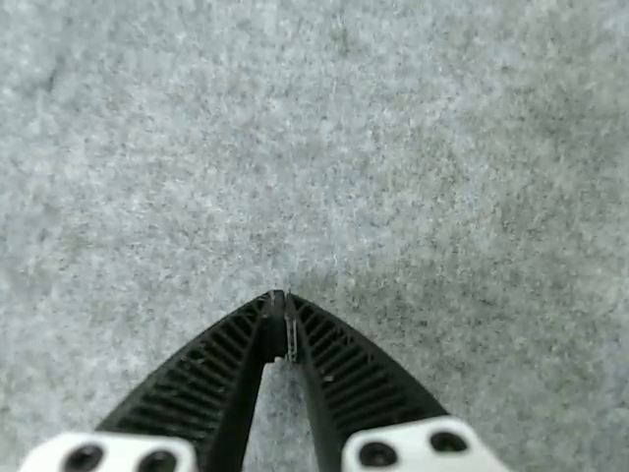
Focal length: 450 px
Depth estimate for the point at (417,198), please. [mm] 133 millimeters.
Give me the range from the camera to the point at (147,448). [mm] 70 millimeters.
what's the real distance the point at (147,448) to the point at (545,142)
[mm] 129 millimeters.
